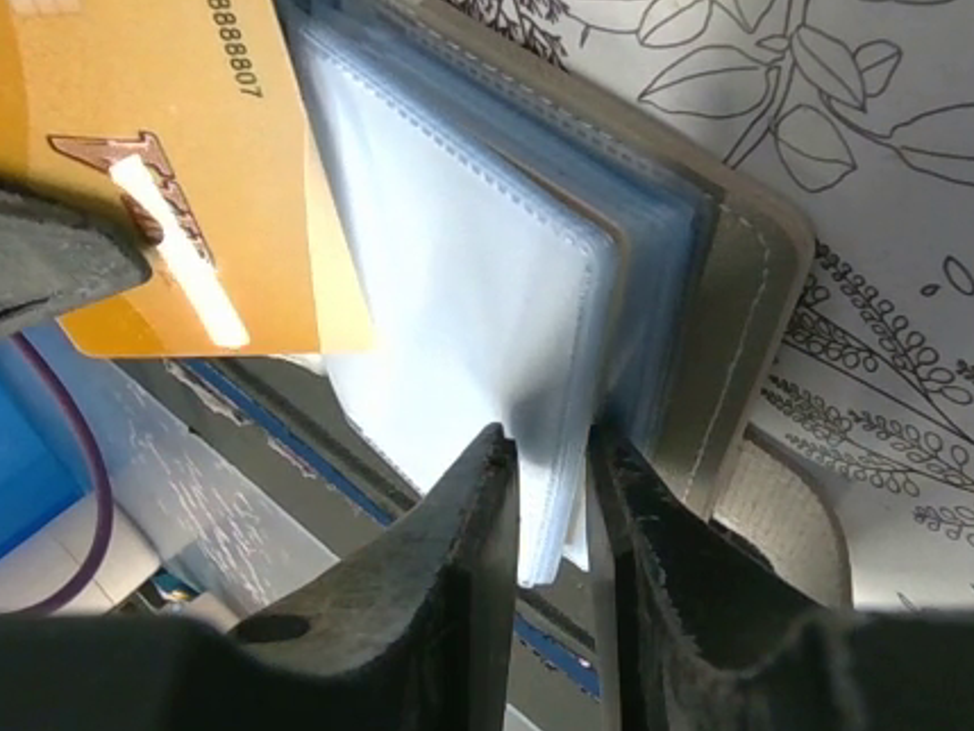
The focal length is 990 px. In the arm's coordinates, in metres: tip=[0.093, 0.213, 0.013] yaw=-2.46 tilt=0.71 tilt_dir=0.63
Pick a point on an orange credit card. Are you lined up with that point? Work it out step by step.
Orange credit card: pixel (57, 12)
Where the gripper would land if lowered vertically: (553, 440)
Gap right in the picture ≈ -0.060 m
Gap up in the picture ≈ 0.061 m
Picture right, in the arm's axes = (cos(yaw), sin(yaw)) = (cos(-2.46), sin(-2.46)) = (-0.777, -0.630)
Picture up, in the arm's axes = (-sin(yaw), cos(yaw)) = (0.630, -0.777)
Move = gap right * picture right + gap up * picture up = -0.060 * (-0.777, -0.630) + 0.061 * (0.630, -0.777) = (0.085, -0.010) m
Target = tip + move = (0.093, 0.213) + (0.085, -0.010) = (0.178, 0.203) m
Length of the move = sqrt(0.085^2 + (-0.010)^2) = 0.086 m
Lined up (within 0.02 m)? 0.086 >= 0.02, so no
